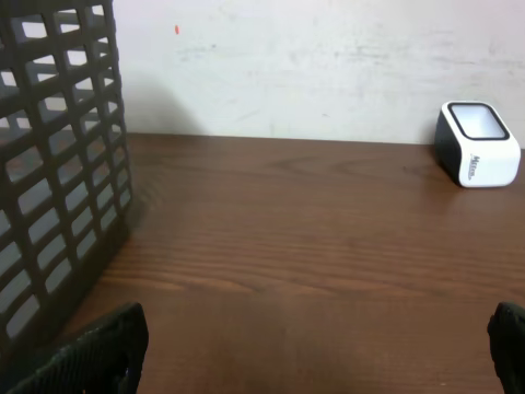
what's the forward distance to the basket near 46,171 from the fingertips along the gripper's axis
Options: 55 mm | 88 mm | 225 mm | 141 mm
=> 141 mm
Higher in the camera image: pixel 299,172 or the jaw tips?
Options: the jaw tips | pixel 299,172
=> pixel 299,172
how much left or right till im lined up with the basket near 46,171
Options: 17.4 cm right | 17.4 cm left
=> 17.4 cm left
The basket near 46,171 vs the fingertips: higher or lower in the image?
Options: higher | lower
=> higher
